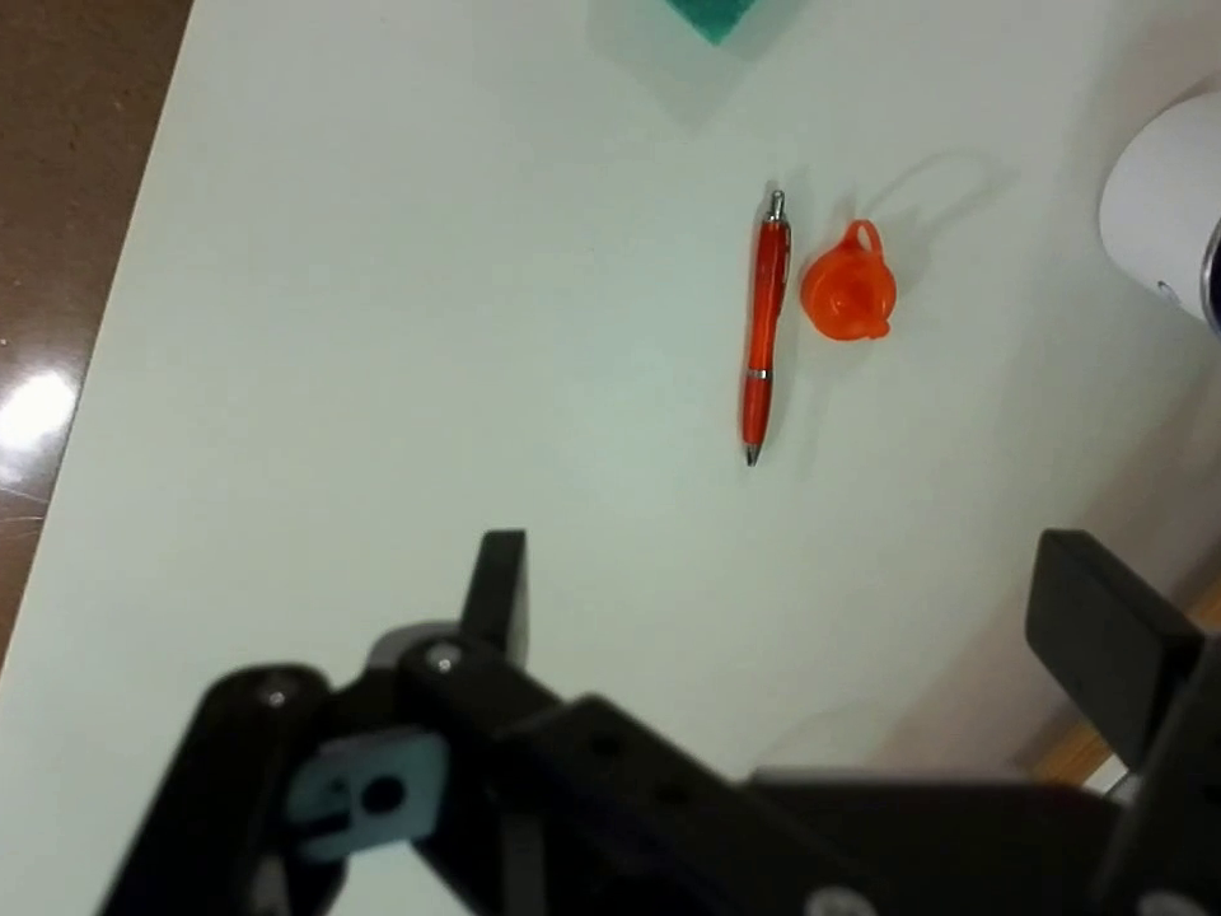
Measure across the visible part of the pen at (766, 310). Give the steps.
Real span ≈ 13.5 cm
Edge pixels: (753, 464), (777, 190)
Apparent span = √((777 − 753)² + (464 − 190)²) = 275 px
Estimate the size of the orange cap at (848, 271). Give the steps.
Real span ≈ 5.2 cm
Edge pixels: (848, 223), (848, 340)
Apparent span = 340 − 223 = 117 px
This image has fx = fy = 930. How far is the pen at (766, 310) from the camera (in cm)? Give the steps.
Depth = focal length × real span ÷ apparent span = 930 × 13.5 ÷ 275 = 45.7 cm
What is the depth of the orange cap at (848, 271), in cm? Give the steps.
Depth = focal length × real span ÷ apparent span = 930 × 5.2 ÷ 117 = 41.3 cm
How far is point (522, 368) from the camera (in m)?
0.44
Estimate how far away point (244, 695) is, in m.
0.10
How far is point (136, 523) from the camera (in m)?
0.46
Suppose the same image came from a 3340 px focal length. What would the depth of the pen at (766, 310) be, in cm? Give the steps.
Depth = focal length × real span ÷ apparent span = 3340 × 13.5 ÷ 275 = 164.0 cm
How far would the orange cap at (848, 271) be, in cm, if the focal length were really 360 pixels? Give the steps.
Depth = focal length × real span ÷ apparent span = 360 × 5.2 ÷ 117 = 16.0 cm
